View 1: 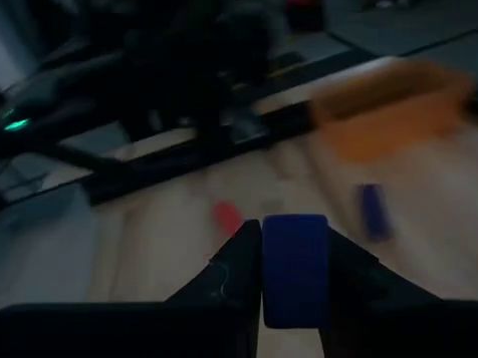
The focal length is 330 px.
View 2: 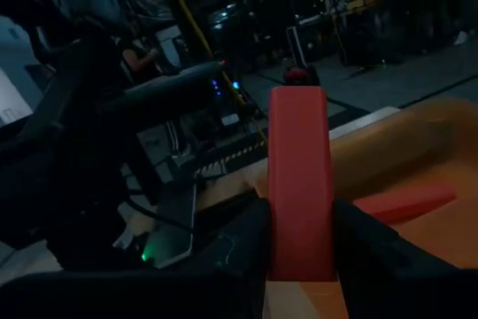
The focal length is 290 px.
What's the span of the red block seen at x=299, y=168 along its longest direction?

7 centimetres

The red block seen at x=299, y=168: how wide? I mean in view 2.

2 centimetres

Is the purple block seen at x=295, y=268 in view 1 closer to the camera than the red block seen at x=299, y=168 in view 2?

Yes

